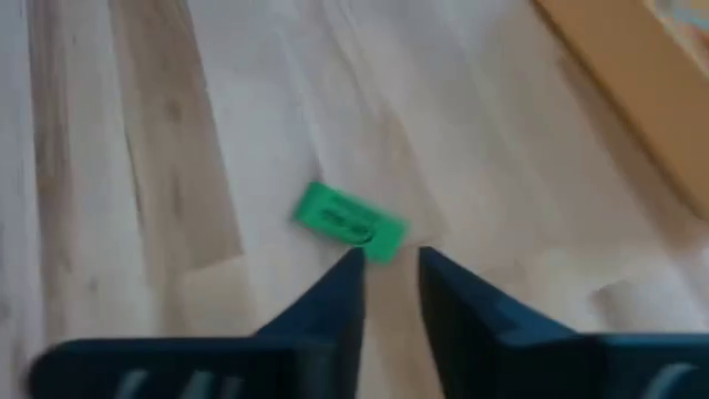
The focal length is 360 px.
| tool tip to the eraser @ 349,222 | 5.5cm |
